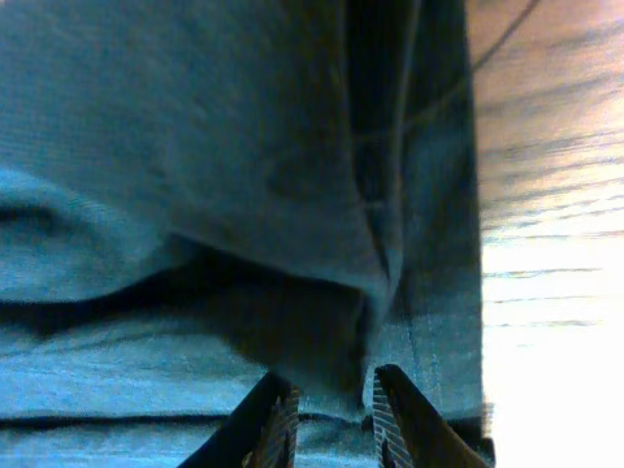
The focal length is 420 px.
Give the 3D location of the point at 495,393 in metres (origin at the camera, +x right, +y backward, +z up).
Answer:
(0.055, -0.123, -0.048)

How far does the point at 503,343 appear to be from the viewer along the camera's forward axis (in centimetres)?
10.8

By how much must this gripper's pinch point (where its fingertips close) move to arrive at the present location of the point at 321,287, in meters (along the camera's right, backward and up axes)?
(-0.003, -0.002, 0.022)

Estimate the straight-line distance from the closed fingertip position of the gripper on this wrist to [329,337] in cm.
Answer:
1.1

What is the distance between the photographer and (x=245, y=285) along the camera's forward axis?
9.8 centimetres

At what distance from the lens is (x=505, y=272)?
3.65 inches

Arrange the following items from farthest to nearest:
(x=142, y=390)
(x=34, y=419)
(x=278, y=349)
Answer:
(x=34, y=419)
(x=142, y=390)
(x=278, y=349)

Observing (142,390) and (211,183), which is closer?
(211,183)

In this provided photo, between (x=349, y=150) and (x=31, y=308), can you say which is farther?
(x=31, y=308)

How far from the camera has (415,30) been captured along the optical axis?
0.06 m

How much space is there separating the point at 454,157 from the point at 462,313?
4.4 centimetres

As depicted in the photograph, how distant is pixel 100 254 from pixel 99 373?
62 mm

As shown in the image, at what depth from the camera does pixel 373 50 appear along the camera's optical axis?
0.07m

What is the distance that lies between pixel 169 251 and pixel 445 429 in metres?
0.07

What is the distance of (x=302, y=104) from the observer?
7.0 centimetres

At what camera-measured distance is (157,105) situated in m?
0.07

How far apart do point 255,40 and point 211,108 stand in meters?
0.01

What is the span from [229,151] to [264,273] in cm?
3.1

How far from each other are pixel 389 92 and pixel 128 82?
0.139 ft

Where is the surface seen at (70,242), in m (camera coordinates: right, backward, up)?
(-0.053, -0.095, -0.002)

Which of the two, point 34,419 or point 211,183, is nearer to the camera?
point 211,183

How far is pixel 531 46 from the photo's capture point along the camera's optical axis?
63 millimetres

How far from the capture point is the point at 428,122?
73 millimetres

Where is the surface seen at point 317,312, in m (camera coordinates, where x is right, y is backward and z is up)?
(0.002, -0.098, -0.018)

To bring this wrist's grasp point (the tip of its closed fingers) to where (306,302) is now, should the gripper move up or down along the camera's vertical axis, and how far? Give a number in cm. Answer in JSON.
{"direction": "up", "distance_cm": 1.9}

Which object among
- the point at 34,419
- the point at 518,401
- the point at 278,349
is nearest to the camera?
the point at 278,349

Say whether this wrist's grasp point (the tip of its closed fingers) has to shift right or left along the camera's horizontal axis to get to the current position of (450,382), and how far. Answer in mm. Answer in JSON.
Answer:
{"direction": "right", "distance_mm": 35}
